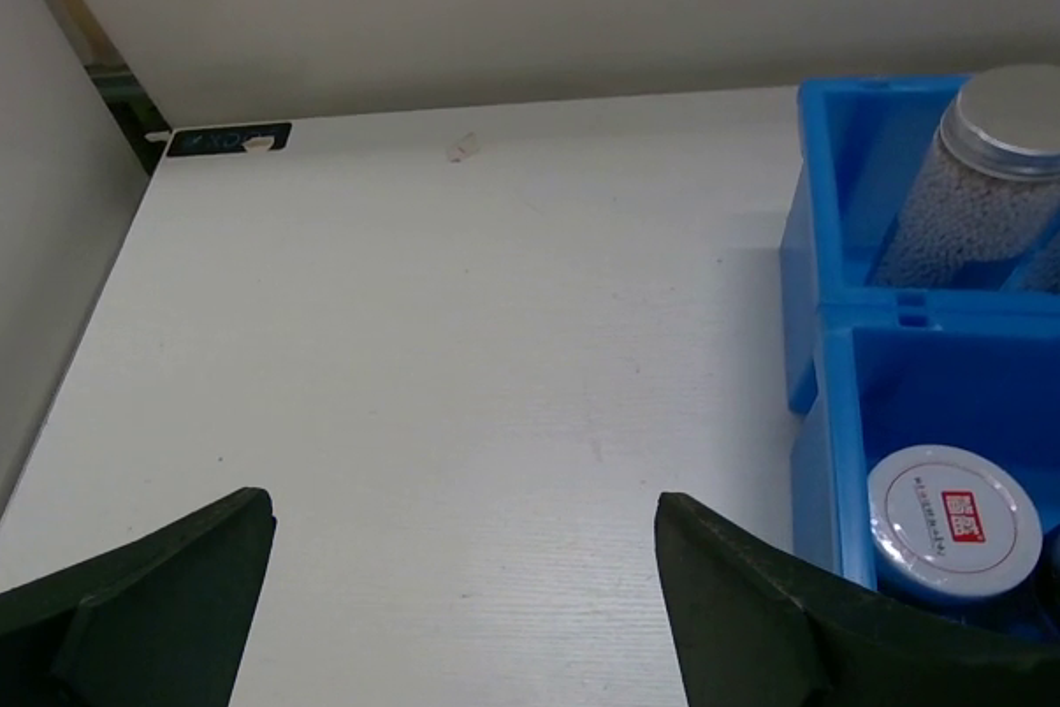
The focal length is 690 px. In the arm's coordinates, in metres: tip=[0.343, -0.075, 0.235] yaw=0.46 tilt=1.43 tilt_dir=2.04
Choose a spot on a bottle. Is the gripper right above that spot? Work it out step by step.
Bottle: pixel (983, 197)
Where the gripper would land: (522, 695)
Error right in the picture ≈ 0.212 m
Error up in the picture ≈ 0.175 m
Picture right, in the arm's axes = (cos(yaw), sin(yaw)) = (cos(0.46), sin(0.46)) = (0.896, 0.444)
Picture up, in the arm's axes = (-sin(yaw), cos(yaw)) = (-0.444, 0.896)
Move = error right × picture right + error up × picture up = 0.212 × (0.896, 0.444) + 0.175 × (-0.444, 0.896) = (0.112, 0.251) m
Goal = tip + move = (0.343, -0.075) + (0.112, 0.251) = (0.455, 0.176) m
Distance to move = √(0.112² + 0.251²) = 0.275 m
Lined up (within 0.02 m)? 0.275 ≥ 0.02, so no
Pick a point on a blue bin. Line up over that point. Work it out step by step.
Blue bin: pixel (867, 127)
Where the gripper would land: (522, 695)
Error right in the picture ≈ 0.201 m
Error up in the picture ≈ 0.270 m
Picture right, in the arm's axes = (cos(yaw), sin(yaw)) = (cos(0.46), sin(0.46)) = (0.896, 0.444)
Picture up, in the arm's axes = (-sin(yaw), cos(yaw)) = (-0.444, 0.896)
Move = error right × picture right + error up × picture up = 0.201 × (0.896, 0.444) + 0.270 × (-0.444, 0.896) = (0.060, 0.331) m
Goal = tip + move = (0.343, -0.075) + (0.060, 0.331) = (0.403, 0.256) m
Distance to move = √(0.060² + 0.331²) = 0.336 m
Lined up to begin with (within 0.02 m)? 0.336 ≥ 0.02, so no
